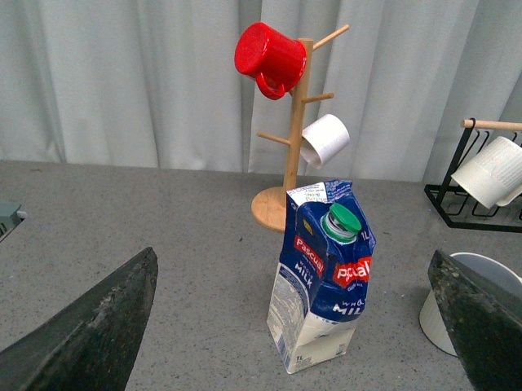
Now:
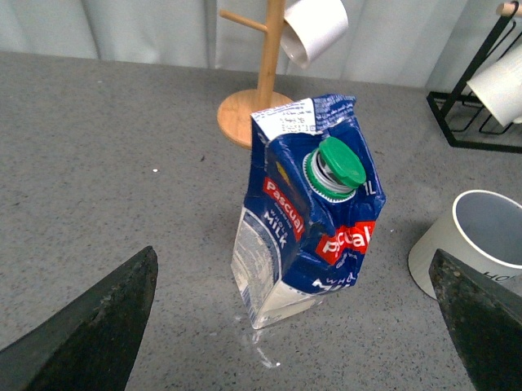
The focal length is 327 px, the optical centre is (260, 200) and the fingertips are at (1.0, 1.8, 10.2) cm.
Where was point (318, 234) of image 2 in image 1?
[333, 266]
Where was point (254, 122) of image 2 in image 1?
[288, 196]
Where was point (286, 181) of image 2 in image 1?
[310, 232]
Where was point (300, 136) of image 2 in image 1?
[317, 204]
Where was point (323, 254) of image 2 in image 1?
[338, 280]
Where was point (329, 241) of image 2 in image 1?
[341, 268]
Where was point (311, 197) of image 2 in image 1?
[327, 238]
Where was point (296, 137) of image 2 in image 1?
[315, 204]
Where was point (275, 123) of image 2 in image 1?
[301, 196]
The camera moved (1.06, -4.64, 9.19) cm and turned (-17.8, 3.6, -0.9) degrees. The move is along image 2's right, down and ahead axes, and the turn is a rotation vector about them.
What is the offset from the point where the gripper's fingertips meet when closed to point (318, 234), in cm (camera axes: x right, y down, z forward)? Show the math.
Match in image 1: (333, 266)
Lens distortion: small
Without the rotation = (333, 266) rotated by (17.8, -3.6, 0.9) degrees = (310, 164)
Parallax in y = 164 - 234 = -70 px
Pixels from centre = 164 - 200 = -36 px
Depth = (focal length * move down - pixels from centre * move ahead) / parallax = (327 * (-4.64) - (-36) * 9.19) / (-70) = (-1517.28 - (-330.84)) / (-70) = -1186.44 / (-70) = 16.9 cm
Right of the camera = (x - centre x) * depth / focal length = (318 - 260) * 16.9 / 327 = 3.0 cm
Down from the camera = (y - centre y) * depth / focal length = (234 - 200) * 16.9 / 327 = 1.8 cm
Offset = (right, down, depth) - fingertips = (3.0, 1.8, 16.9) - (1.0, 1.8, 10.2) = (2.0, 0.0, 6.7) cm
Is that point where the fingertips would close? no
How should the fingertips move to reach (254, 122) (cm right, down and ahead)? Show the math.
Match in image 1: (288, 196)
Lens distortion: small
Without the rotation = (288, 196) rotated by (17.8, -3.6, 0.9) degrees = (269, 91)
Parallax in y = 91 - 122 = -31 px
Pixels from centre = 91 - 200 = -109 px
Depth = (focal length * move down - pixels from centre * move ahead) / parallax = (327 * (-4.64) - (-109) * 9.19) / (-31) = (-1517.28 - (-1001.71)) / (-31) = -515.57 / (-31) = 16.6 cm
Right of the camera = (x - centre x) * depth / focal length = (254 - 260) * 16.6 / 327 = -0.3 cm
Down from the camera = (y - centre y) * depth / focal length = (122 - 200) * 16.6 / 327 = -4.0 cm
Offset = (right, down, depth) - fingertips = (-0.3, -4.0, 16.6) - (1.0, 1.8, 10.2) = (-1.3, -5.8, 6.4) cm
Is that point where the fingertips would close? no
